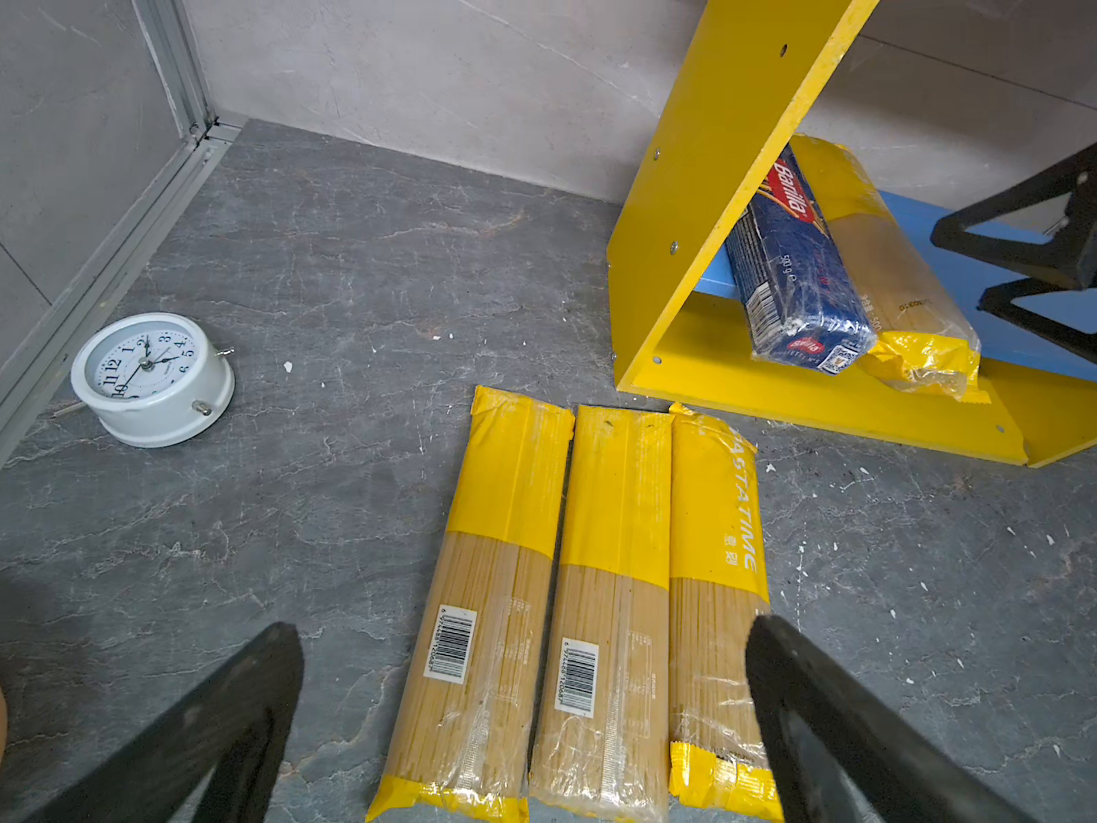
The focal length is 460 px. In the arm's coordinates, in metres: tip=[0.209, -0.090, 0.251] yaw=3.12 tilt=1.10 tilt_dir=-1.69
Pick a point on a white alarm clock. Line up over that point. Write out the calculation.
White alarm clock: at (150, 375)
Where the gripper would land: (447, 715)
Error right in the image ≈ -0.227 m
Error up in the image ≈ 0.187 m
Image right, in the arm's axes = (cos(yaw), sin(yaw)) = (cos(3.12), sin(3.12)) = (-1.000, 0.022)
Image up, in the arm's axes = (-sin(yaw), cos(yaw)) = (-0.022, -1.000)
Move = error right × image right + error up × image up = -0.227 × (-1.000, 0.022) + 0.187 × (-0.022, -1.000) = (0.223, -0.192) m
Target = tip + move = (0.209, -0.090) + (0.223, -0.192) = (0.432, -0.282) m
Length of the move = √(0.223² + (-0.192)²) = 0.294 m
Lined up already (within 0.02 m)? 0.294 ≥ 0.02, so no
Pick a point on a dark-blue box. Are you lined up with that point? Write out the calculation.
Dark-blue box: at (808, 321)
Where the gripper would land: (447, 715)
Error right in the image ≈ 0.192 m
Error up in the image ≈ 0.182 m
Image right, in the arm's axes = (cos(yaw), sin(yaw)) = (cos(3.12), sin(3.12)) = (-1.000, 0.022)
Image up, in the arm's axes = (-sin(yaw), cos(yaw)) = (-0.022, -1.000)
Move = error right × image right + error up × image up = 0.192 × (-1.000, 0.022) + 0.182 × (-0.022, -1.000) = (-0.196, -0.178) m
Target = tip + move = (0.209, -0.090) + (-0.196, -0.178) = (0.013, -0.268) m
Length of the move = √((-0.196)² + (-0.178)²) = 0.265 m
Lined up (within 0.02 m)? 0.265 ≥ 0.02, so no
